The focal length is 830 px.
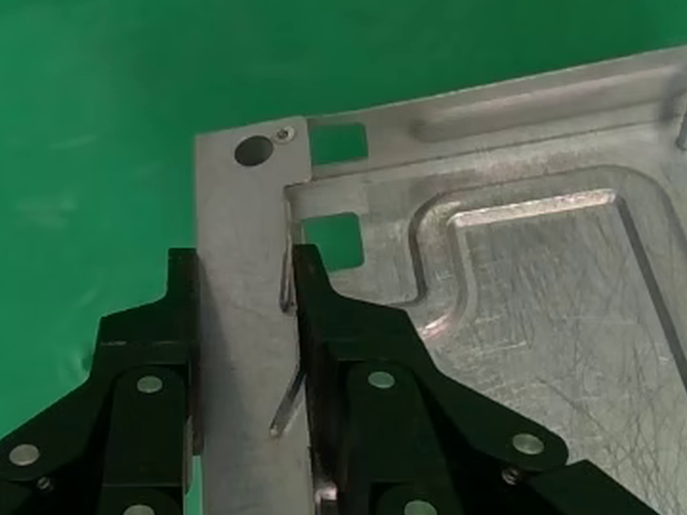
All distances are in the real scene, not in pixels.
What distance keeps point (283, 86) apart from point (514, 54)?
56 millimetres

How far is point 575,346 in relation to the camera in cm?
18.1

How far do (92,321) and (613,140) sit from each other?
129 millimetres

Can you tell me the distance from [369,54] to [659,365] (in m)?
0.097

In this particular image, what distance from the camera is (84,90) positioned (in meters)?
0.221

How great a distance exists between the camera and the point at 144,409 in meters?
0.112

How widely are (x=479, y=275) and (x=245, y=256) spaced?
5.6 cm

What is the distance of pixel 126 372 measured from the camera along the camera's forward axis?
4.73 inches

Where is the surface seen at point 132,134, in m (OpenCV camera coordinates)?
(-0.056, -0.033, 0.216)

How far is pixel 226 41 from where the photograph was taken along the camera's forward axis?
21.8cm

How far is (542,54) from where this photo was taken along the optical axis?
0.207 m

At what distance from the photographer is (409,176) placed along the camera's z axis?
194mm

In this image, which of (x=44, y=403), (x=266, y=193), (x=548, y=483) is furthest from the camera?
(x=44, y=403)

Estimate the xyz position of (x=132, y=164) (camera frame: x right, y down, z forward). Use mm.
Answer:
(-56, -25, 214)

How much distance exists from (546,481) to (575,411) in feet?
0.251

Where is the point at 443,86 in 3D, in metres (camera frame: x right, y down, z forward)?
(0.023, -0.041, 0.208)

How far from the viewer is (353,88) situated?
211 mm

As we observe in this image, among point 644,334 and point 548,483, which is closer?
point 548,483

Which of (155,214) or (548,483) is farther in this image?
(155,214)

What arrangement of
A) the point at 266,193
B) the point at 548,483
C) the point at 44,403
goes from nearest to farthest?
1. the point at 548,483
2. the point at 266,193
3. the point at 44,403

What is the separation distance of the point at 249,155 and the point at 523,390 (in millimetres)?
74

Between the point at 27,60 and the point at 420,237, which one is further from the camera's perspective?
the point at 27,60

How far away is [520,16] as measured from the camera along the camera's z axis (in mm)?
210
